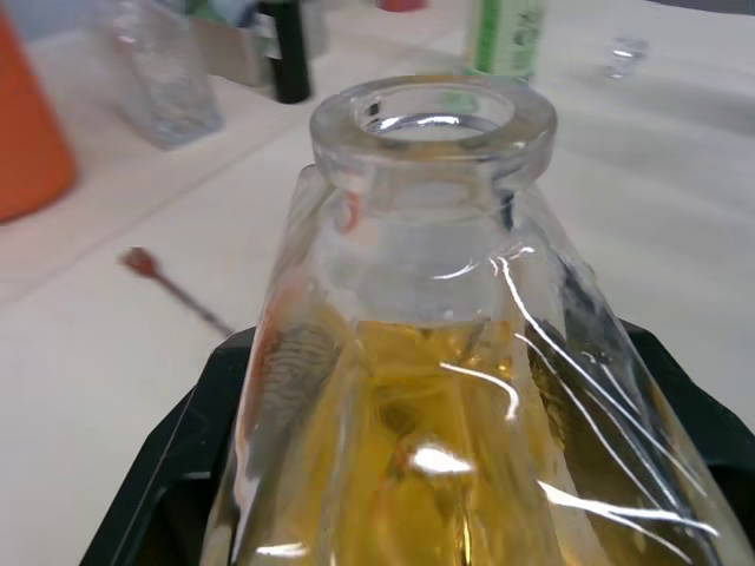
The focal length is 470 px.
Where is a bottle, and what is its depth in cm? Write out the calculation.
Location: (289, 44)
Opposite edges: (264, 53), (305, 48)
Span in pixels = √((305 - 264)² + (53 - 48)²) = 41 px
Actual span ≈ 3.4 cm
Depth = focal length · actual span / span in pixels = 470 · 3.4 / 41 = 39.0 cm
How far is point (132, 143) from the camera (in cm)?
38.1
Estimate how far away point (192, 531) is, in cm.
5.6
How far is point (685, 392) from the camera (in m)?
0.061
